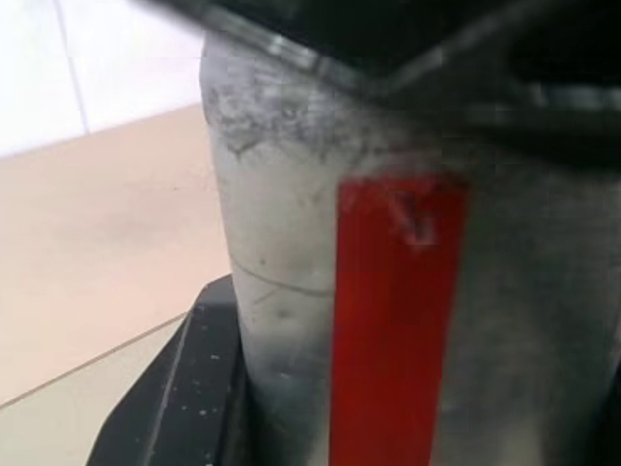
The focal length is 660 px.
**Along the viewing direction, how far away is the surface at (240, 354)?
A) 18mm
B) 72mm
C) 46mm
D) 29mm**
B) 72mm

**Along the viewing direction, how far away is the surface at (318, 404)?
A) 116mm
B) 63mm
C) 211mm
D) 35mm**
B) 63mm

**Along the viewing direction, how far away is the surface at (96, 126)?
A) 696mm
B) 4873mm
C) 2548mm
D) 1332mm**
A) 696mm

